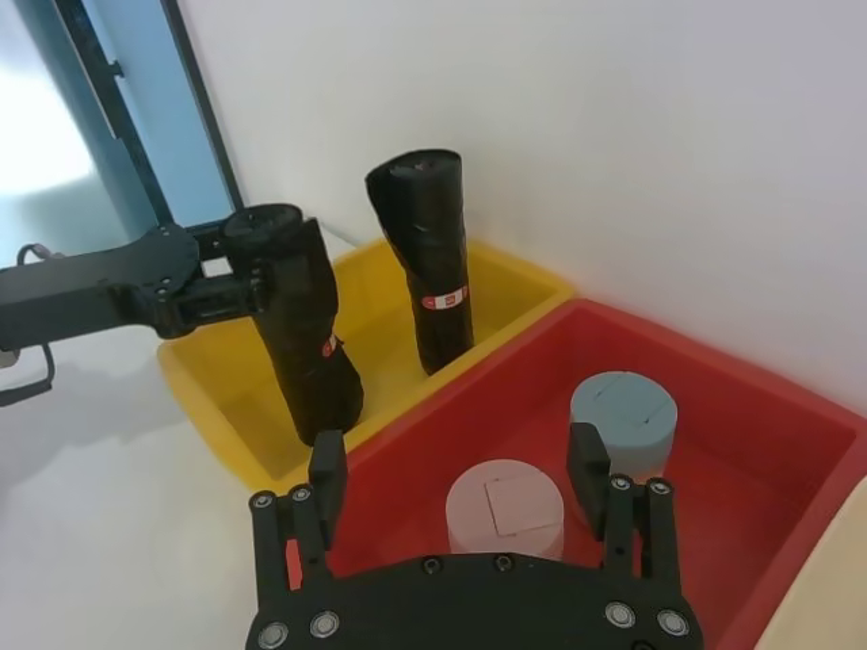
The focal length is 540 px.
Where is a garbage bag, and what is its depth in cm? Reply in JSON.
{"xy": [413, 190], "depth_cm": 30.9}
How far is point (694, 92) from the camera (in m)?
0.26
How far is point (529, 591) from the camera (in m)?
0.10
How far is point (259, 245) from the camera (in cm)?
26.4
